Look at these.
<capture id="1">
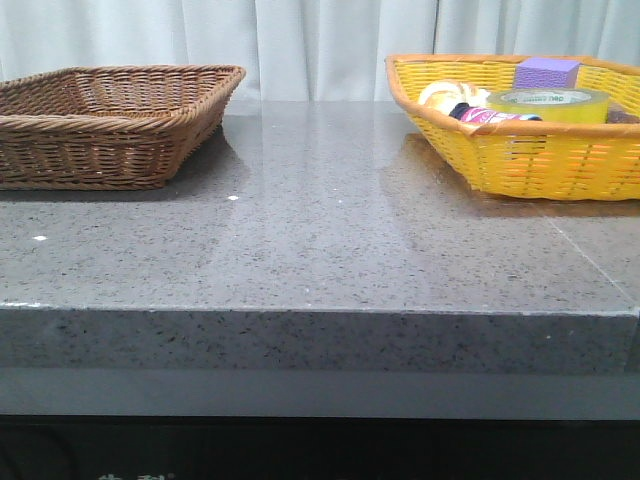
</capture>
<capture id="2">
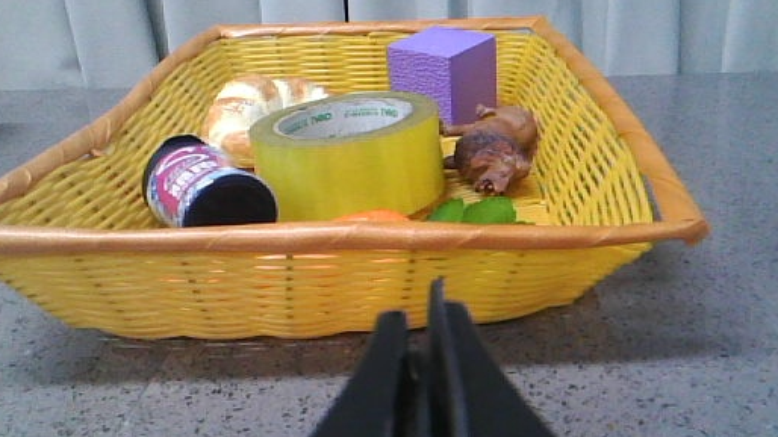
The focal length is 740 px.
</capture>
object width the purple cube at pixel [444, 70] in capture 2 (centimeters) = 8
